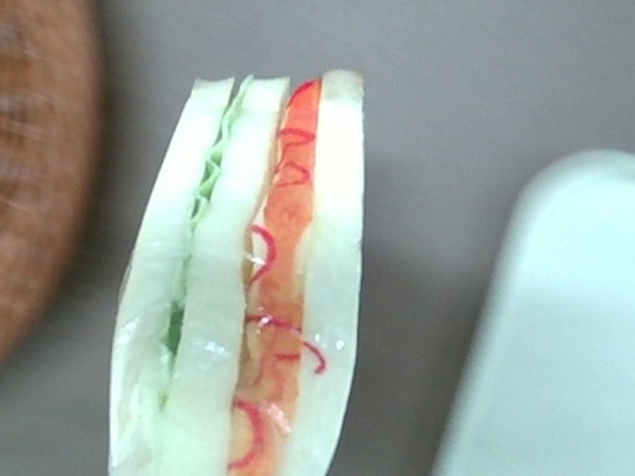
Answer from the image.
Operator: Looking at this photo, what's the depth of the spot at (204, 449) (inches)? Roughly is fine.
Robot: 5
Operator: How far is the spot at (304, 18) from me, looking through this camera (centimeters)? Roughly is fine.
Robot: 28
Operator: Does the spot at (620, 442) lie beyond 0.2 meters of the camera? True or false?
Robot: true
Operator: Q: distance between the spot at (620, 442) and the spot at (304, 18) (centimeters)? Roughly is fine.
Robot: 23
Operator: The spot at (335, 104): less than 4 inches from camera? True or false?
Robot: false
